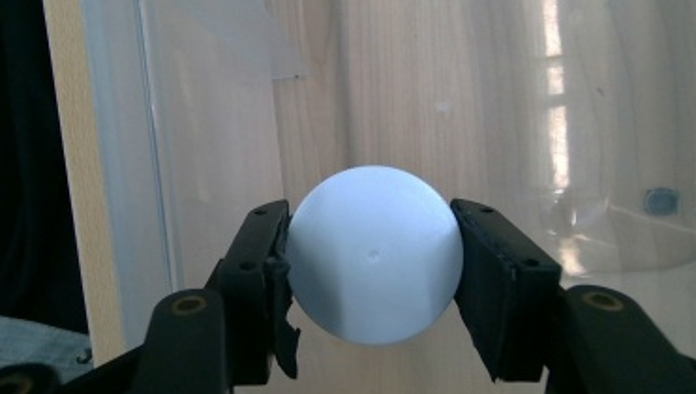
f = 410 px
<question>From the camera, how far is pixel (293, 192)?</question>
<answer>Around 17.4 cm</answer>
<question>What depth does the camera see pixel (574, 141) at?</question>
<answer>Around 16.3 cm</answer>
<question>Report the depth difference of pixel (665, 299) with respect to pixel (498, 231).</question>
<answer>Around 8.1 cm</answer>
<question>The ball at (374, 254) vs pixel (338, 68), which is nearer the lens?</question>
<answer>The ball at (374, 254)</answer>
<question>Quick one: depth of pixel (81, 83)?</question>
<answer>Around 17.7 cm</answer>
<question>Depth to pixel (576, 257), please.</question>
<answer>Around 16.6 cm</answer>
